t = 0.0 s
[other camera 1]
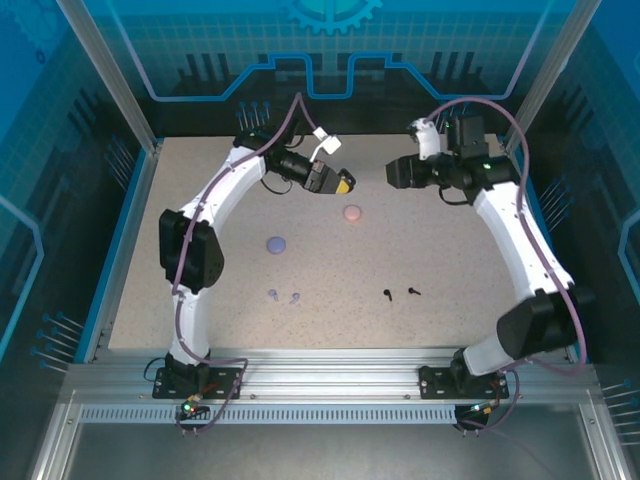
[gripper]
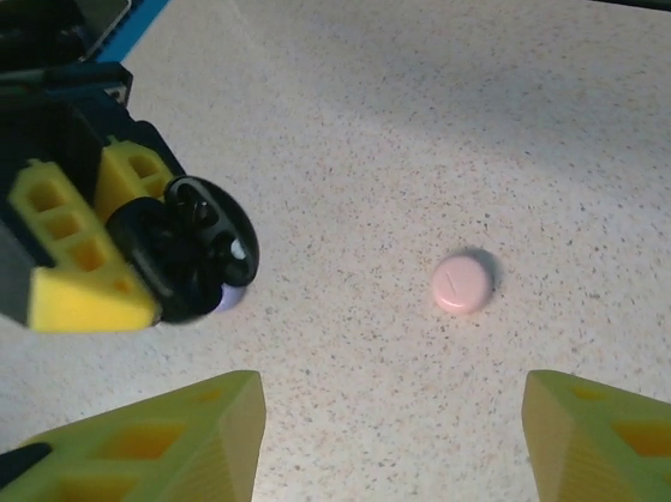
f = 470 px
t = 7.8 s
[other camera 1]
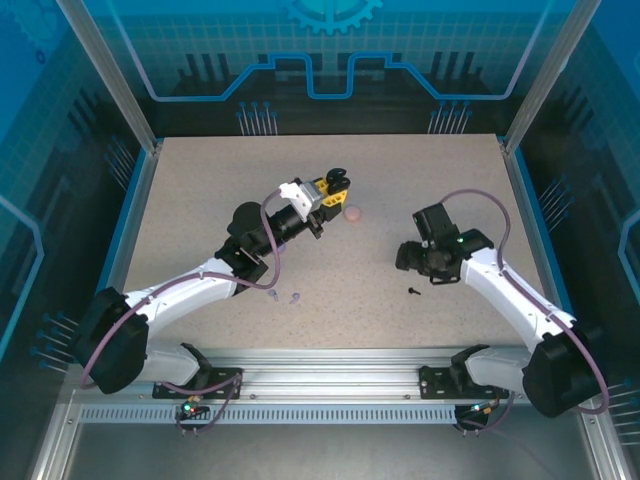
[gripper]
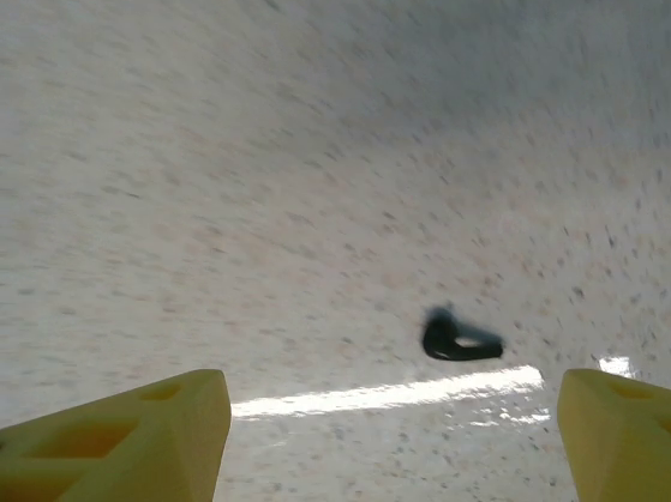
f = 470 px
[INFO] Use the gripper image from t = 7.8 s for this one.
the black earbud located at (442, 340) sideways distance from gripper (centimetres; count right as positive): +2.1
